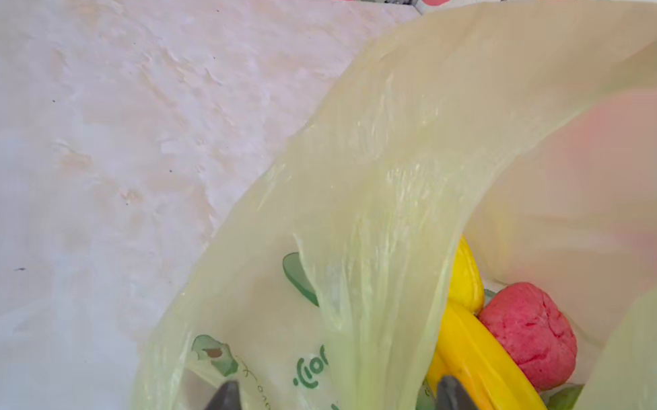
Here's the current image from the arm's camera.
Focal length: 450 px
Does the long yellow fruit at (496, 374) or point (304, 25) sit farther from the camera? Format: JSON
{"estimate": "point (304, 25)"}
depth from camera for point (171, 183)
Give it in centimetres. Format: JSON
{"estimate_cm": 35.8}
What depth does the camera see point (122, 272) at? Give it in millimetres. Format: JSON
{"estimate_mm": 307}
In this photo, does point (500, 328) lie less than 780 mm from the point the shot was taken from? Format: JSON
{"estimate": true}
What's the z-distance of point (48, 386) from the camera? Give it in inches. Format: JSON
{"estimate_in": 10.2}
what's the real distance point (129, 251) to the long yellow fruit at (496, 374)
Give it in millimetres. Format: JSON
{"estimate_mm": 254}
